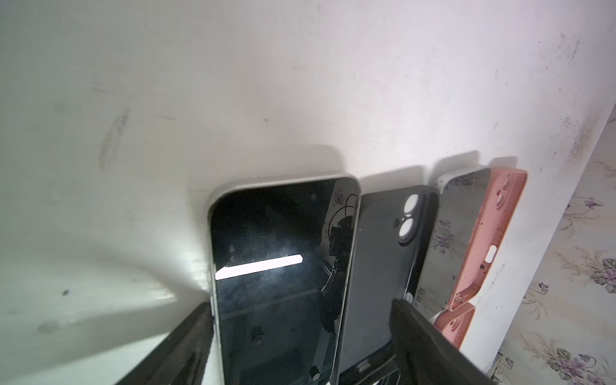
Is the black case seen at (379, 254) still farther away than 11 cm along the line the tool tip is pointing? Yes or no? No
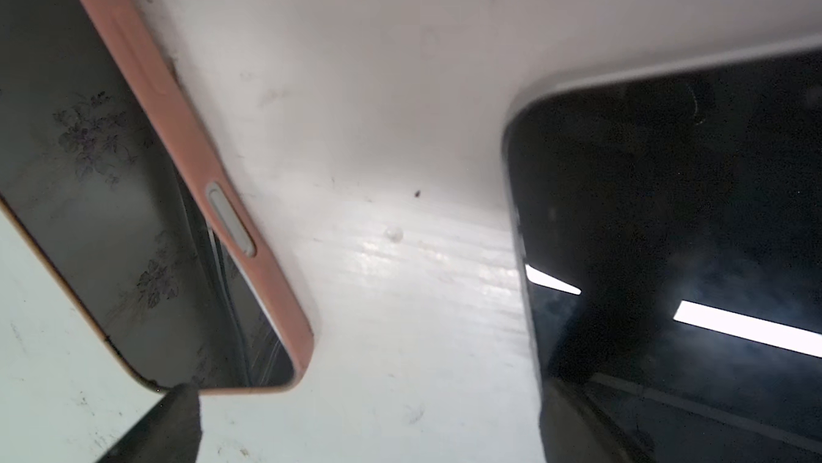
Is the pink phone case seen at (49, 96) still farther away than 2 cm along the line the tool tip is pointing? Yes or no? Yes
